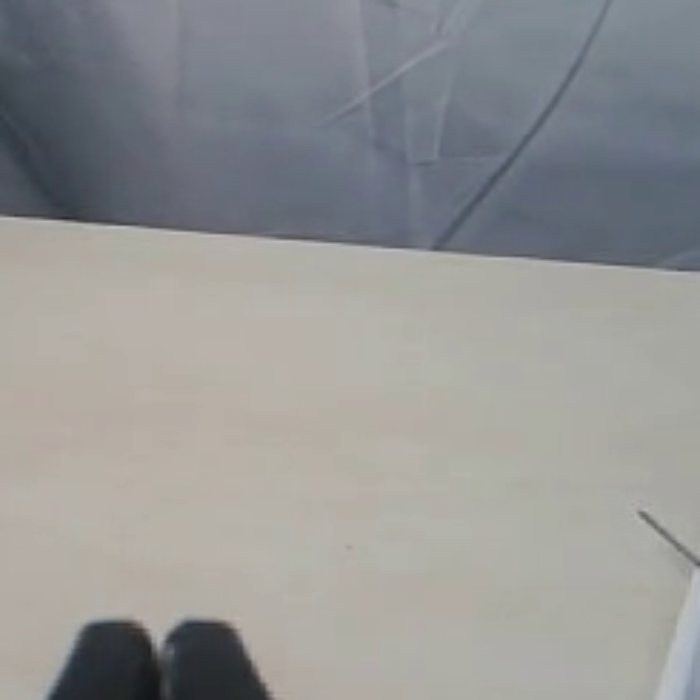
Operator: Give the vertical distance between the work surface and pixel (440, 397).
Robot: 0 millimetres.
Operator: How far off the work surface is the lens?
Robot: 277 millimetres.
